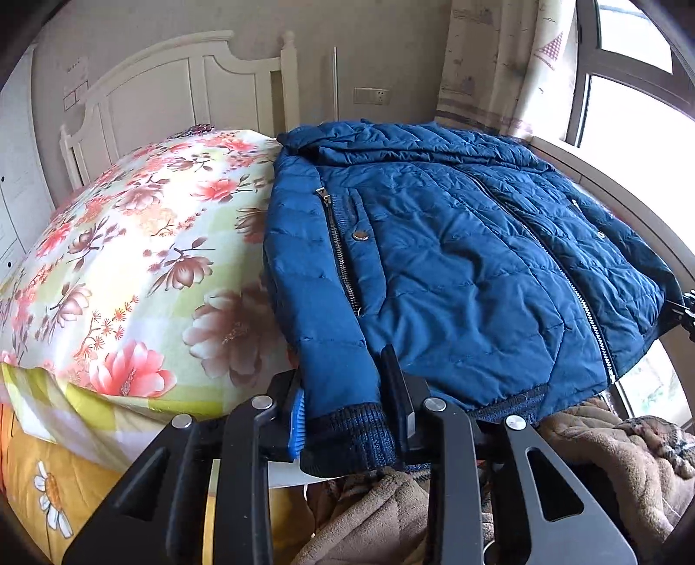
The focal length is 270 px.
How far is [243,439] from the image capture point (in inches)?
2.39

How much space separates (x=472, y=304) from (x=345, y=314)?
0.083 metres

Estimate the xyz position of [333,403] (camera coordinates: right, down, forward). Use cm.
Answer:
(-0.5, 4.0, 8.7)

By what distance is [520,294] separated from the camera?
0.152 metres

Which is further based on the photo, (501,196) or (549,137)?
(549,137)

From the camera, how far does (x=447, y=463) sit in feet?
0.171

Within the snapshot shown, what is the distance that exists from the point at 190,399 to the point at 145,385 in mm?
38

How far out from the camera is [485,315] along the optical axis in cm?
14.8

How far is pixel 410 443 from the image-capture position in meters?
0.066

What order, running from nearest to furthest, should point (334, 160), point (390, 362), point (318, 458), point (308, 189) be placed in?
point (318, 458)
point (390, 362)
point (308, 189)
point (334, 160)

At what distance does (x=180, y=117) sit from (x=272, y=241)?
4.266 ft

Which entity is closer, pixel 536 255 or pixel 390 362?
pixel 390 362

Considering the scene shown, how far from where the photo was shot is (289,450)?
0.064 meters

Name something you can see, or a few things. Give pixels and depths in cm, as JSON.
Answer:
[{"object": "blue puffer jacket", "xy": [456, 261], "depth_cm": 18.1}]

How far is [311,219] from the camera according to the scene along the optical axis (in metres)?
0.214

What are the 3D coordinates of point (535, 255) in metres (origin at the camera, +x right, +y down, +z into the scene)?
(0.152, -0.026, 0.180)

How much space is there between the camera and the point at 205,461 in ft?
0.199

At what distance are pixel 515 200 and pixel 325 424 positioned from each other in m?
0.305
